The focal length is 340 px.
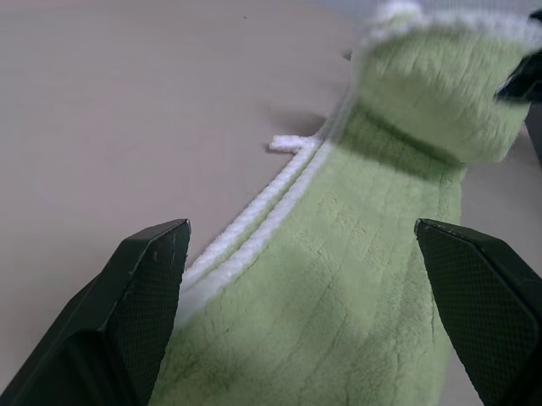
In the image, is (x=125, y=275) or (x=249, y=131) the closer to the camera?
(x=125, y=275)

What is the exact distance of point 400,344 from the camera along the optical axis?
0.15m

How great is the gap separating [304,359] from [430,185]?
0.17 metres

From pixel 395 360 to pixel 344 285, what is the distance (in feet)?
0.13

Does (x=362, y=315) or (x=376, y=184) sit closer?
(x=362, y=315)

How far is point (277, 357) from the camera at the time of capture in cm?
13.1

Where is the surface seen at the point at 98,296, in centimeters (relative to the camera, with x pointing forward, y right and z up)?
(6.1, -3.2, -1.7)

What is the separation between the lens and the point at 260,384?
0.12m

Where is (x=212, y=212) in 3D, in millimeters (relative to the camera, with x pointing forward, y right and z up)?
(193, -34, -5)

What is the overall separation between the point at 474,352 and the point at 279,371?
0.07 metres

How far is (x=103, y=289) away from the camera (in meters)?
0.06

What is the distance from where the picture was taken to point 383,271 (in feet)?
0.59

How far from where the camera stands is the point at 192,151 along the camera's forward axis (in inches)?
9.22

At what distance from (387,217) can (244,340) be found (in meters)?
0.13

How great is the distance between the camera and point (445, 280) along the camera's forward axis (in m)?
0.09

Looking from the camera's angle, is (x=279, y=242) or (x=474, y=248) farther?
(x=279, y=242)

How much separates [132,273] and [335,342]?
10.5cm

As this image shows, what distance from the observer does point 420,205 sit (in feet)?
0.76

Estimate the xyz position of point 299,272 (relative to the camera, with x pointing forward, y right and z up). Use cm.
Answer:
(16.6, 1.4, -3.4)

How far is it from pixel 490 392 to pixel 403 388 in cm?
7.7

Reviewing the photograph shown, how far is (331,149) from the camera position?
0.25 meters

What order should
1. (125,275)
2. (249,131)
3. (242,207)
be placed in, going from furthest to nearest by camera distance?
(249,131)
(242,207)
(125,275)

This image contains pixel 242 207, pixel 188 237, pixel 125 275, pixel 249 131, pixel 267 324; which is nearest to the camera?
pixel 125 275
